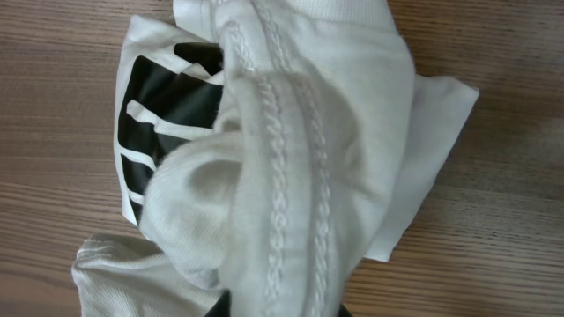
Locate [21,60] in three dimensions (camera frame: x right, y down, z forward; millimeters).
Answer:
(-194, -74, 211)

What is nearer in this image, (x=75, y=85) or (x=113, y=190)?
(x=75, y=85)

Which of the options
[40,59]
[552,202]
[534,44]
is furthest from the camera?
[552,202]

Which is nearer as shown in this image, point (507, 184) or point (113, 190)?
point (507, 184)

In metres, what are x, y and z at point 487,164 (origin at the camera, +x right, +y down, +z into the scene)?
(0.161, 0.004, 0.222)

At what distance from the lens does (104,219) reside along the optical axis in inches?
10.34

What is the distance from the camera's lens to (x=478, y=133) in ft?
0.699

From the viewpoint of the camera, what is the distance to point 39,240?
277 millimetres

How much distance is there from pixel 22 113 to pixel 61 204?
0.085 meters

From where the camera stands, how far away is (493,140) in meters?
0.215

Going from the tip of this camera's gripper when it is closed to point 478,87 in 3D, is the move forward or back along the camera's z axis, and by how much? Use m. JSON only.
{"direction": "forward", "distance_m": 0.106}

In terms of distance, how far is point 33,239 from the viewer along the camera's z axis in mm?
277

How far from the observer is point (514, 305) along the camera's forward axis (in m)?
0.275

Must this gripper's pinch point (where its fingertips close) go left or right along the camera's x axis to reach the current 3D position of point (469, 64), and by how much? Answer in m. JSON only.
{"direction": "right", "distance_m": 0.130}

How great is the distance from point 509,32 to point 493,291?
232 millimetres

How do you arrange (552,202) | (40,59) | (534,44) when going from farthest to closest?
(552,202)
(40,59)
(534,44)

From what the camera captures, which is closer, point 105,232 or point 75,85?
point 75,85

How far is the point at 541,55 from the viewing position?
0.191 metres

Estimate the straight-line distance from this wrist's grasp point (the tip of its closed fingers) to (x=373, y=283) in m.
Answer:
0.217

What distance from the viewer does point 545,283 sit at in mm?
263

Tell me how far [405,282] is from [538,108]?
0.594 ft

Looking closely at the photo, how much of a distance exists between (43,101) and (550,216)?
0.422 m

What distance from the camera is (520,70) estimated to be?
7.68 inches

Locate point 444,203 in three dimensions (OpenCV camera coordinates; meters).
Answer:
(0.136, 0.037, 0.238)

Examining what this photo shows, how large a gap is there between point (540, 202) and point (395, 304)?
156 mm

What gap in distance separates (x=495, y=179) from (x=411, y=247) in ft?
0.291

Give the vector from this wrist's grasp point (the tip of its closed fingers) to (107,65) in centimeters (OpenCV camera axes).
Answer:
(-12.7, -10.3, 11.4)
